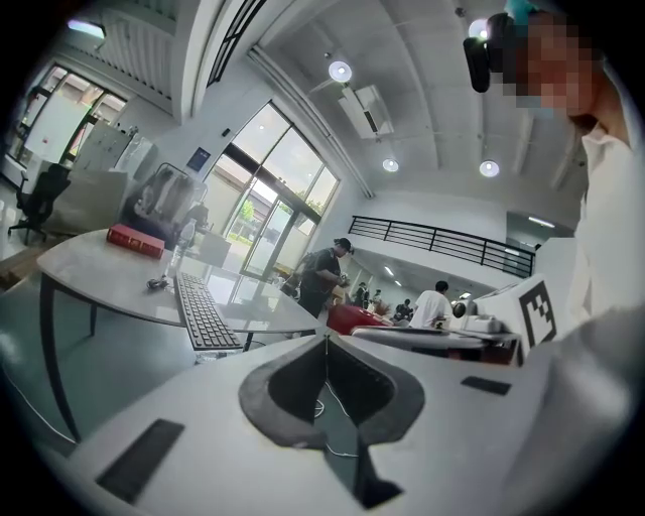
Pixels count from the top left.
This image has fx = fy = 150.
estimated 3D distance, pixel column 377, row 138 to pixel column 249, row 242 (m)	5.47
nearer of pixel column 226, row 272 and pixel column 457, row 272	pixel column 226, row 272
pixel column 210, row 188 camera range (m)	2.85
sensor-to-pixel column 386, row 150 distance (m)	4.79
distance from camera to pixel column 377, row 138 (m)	4.37
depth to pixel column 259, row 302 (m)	0.72
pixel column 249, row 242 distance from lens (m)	3.90
